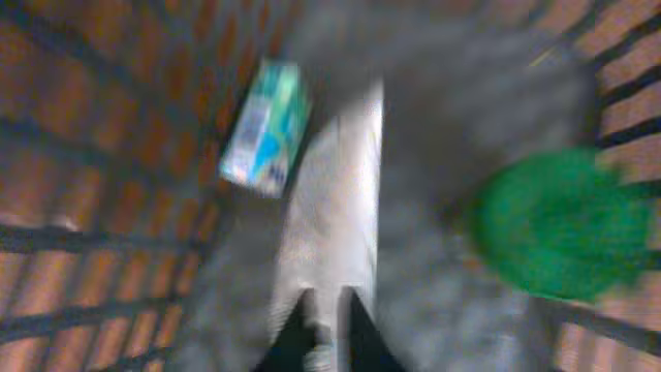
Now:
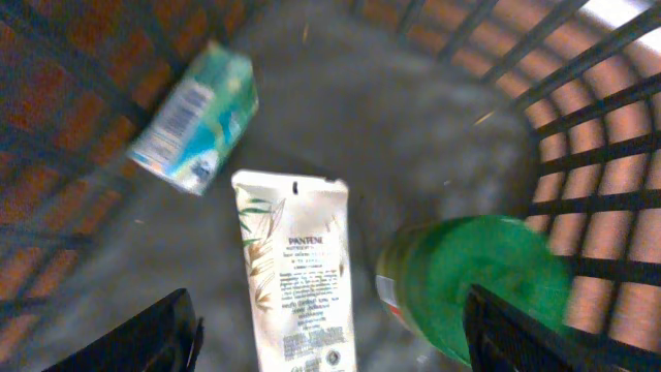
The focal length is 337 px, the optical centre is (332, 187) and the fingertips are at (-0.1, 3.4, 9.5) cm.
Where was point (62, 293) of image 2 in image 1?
[194, 291]
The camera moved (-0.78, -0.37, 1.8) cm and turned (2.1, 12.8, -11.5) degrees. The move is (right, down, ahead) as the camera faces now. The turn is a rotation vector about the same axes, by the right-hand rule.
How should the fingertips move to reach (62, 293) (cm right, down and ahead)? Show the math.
In image 1: (194, 291)
Lens distortion: small
Without the rotation = (194, 291) rotated by (-2.1, -12.8, 11.5) degrees = (70, 278)
Parallax in y = 278 − 293 = -15 px
Pixels from centre = 278 − 187 = 91 px
Depth = (focal length × move down − pixels from centre × move ahead) / parallax = (337 × (-0.37) − 91 × 1.8) / (-15) = (-124.69 − 163.8) / (-15) = -288.49 / (-15) = 19.2 cm
Right of the camera ≈ -15.6 cm
Down from the camera ≈ 6.2 cm
Offset = (right, down, depth) − fingertips = (-15.6, 6.2, 19.2) − (-0.1, 3.4, 9.5) = (-15.5, 2.8, 9.7) cm
Between the fingers? no
